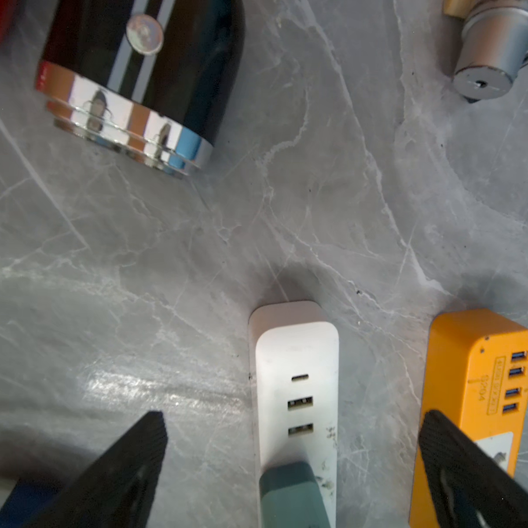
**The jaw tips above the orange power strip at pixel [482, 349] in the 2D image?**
no

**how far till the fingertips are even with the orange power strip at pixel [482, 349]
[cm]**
5.9cm

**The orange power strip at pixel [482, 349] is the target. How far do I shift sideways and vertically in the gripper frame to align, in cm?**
right by 10.0cm, down by 2.4cm

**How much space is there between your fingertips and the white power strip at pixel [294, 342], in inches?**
1.7in

